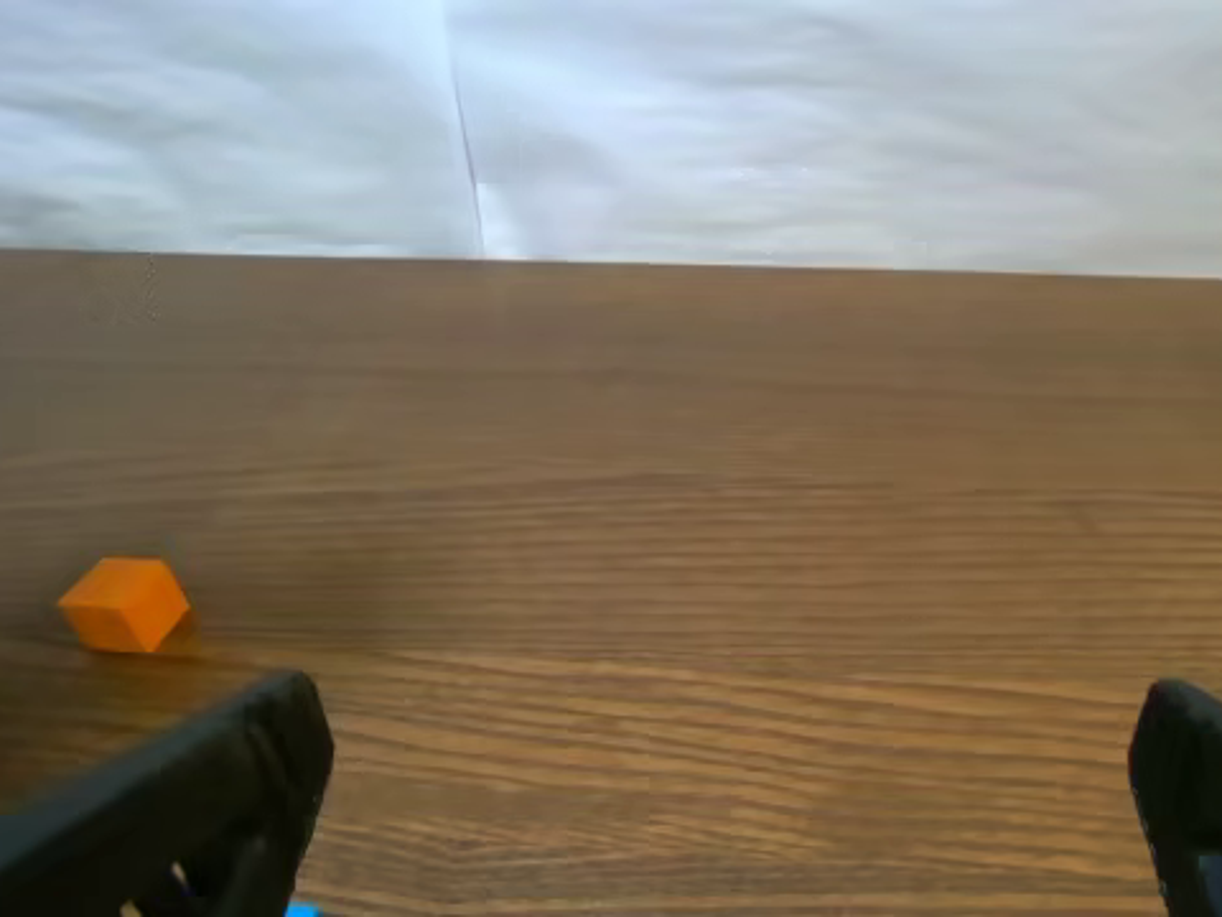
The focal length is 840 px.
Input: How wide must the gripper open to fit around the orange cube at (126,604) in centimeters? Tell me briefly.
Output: The true width of the orange cube at (126,604) is 4.2 centimetres.
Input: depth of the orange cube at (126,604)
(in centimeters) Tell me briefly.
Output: The camera sees the orange cube at (126,604) at a depth of 31.6 centimetres.
